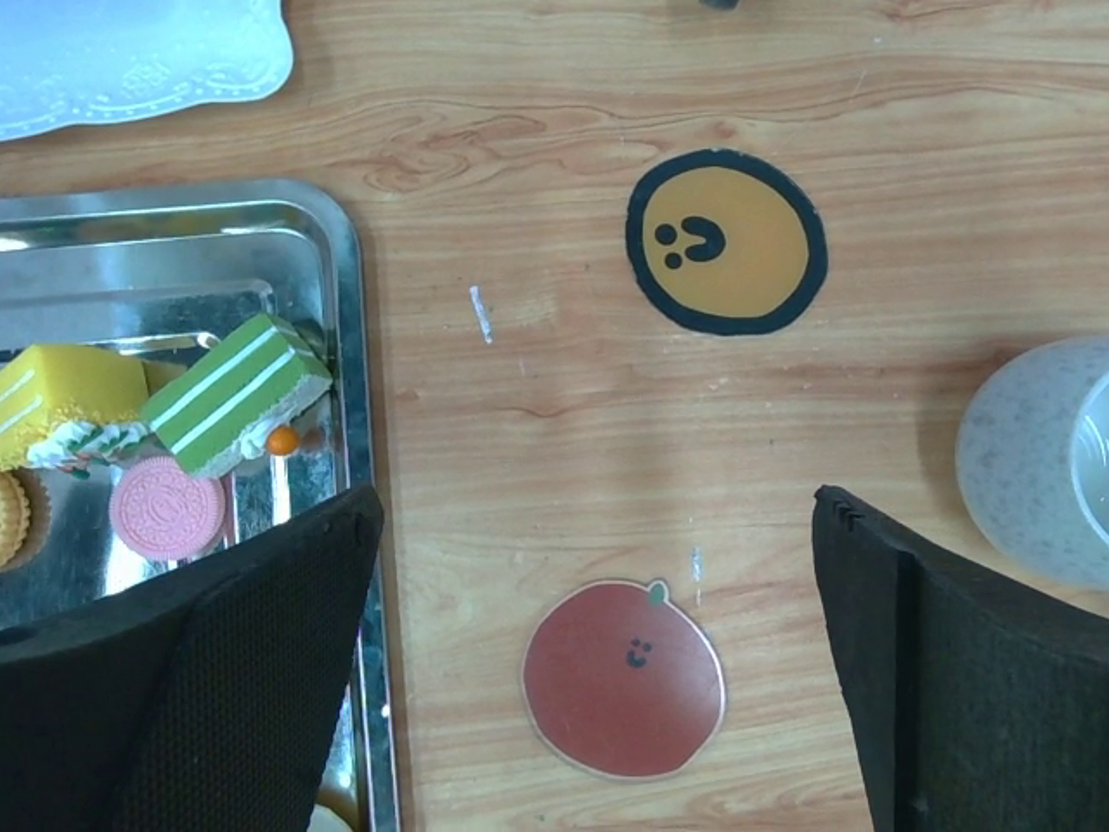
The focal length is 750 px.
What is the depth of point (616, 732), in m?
0.32
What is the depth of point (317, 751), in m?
0.12
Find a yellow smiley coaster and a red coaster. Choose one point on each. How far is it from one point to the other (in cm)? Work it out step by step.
Yellow smiley coaster: at (723, 229), depth ≈ 33.0 cm
Red coaster: at (621, 666), depth ≈ 31.8 cm
Gap across the image ≈ 19.5 cm
Depth gap = 33.0 − 31.8 = 1.2 cm
Straight-line distance = √(gap across the image² + depth gap²) = √(19.5² + 1.2²) = 19.5 cm
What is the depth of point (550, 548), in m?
0.32
